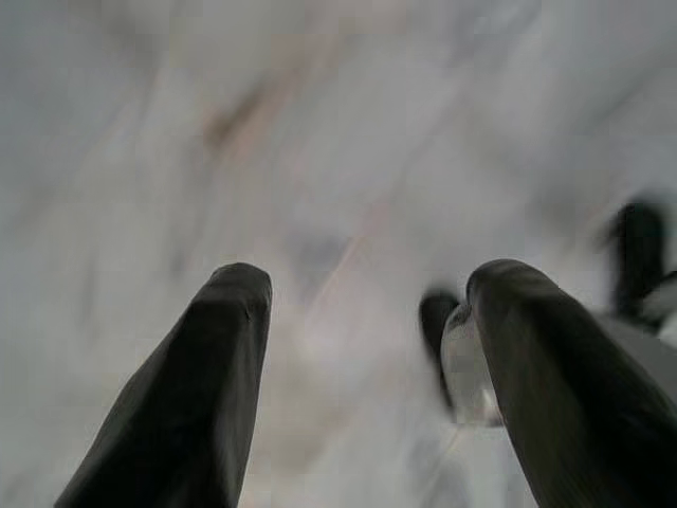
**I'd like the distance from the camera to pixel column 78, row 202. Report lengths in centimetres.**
82.3 cm.

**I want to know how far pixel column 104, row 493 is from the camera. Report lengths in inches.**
2.6 in.

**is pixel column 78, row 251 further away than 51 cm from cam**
Yep.

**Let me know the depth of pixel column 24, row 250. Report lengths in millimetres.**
841 mm.

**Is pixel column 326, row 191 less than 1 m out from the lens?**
Yep.

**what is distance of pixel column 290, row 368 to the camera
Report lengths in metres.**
0.680 m.

